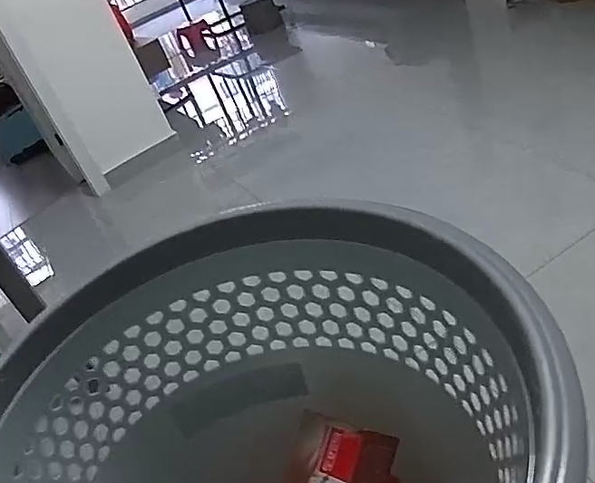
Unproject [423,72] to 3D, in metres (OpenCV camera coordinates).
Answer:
(0.565, -0.790, 2.421)

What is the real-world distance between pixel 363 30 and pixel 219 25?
1.62 metres

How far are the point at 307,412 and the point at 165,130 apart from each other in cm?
229.8

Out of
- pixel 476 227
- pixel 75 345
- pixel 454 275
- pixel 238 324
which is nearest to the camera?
pixel 454 275

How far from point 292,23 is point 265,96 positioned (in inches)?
61.40

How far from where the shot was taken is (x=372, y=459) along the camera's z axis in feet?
0.97

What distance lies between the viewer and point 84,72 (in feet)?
7.10

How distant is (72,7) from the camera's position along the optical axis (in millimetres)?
2020

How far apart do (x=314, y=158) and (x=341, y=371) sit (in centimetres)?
171.5

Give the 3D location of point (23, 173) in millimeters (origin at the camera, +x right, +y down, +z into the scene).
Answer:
(-1706, -510, 3243)

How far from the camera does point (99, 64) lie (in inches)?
86.01

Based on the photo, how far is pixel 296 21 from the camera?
156.02 inches

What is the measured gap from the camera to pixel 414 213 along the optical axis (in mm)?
242

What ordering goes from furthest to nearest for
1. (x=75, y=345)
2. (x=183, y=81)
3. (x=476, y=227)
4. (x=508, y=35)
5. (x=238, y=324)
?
(x=183, y=81), (x=508, y=35), (x=476, y=227), (x=238, y=324), (x=75, y=345)

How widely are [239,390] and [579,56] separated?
8.176ft

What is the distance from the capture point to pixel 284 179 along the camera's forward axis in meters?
1.92

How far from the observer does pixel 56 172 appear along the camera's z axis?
9.585ft

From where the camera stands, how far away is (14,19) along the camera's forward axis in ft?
6.28

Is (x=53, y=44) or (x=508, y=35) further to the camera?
(x=508, y=35)

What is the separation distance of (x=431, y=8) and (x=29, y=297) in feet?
10.26

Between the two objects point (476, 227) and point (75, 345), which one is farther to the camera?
point (476, 227)

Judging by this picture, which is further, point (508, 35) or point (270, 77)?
point (270, 77)

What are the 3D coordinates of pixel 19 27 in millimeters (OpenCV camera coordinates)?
(-1063, -927, 1938)
